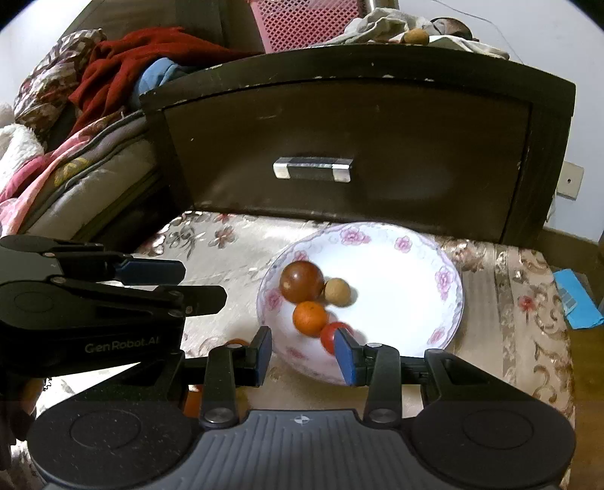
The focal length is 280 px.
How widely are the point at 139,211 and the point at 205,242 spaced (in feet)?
0.494

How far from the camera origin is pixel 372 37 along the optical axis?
218 mm

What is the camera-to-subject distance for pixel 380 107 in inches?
9.13

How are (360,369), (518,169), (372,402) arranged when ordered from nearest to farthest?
(372,402), (360,369), (518,169)

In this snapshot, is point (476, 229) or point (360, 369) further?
point (476, 229)

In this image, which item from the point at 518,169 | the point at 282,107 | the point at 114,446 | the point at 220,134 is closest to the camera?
the point at 114,446

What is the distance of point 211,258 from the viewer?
0.354m

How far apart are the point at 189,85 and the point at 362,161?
239 mm

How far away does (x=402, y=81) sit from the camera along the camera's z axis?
20.5 cm

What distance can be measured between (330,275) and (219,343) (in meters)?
0.131

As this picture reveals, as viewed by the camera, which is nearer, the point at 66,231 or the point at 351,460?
the point at 351,460

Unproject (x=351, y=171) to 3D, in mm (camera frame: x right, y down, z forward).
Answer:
(50, -100, 282)

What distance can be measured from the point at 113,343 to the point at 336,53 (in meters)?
0.278

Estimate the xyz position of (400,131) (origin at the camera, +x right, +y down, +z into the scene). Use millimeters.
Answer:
(95, -132, 241)

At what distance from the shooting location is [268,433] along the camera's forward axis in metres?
0.051

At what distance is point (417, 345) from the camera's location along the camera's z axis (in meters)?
0.206

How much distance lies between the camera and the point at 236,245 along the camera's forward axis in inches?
14.17

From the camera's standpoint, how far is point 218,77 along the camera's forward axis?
0.262 meters

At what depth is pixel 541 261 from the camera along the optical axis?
0.788 feet

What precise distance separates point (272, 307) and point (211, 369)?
6.95 inches

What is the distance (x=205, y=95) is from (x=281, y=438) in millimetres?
361

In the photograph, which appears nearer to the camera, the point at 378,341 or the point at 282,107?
the point at 378,341

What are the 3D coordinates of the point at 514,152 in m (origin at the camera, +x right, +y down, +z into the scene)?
(0.204, -0.110, 0.198)
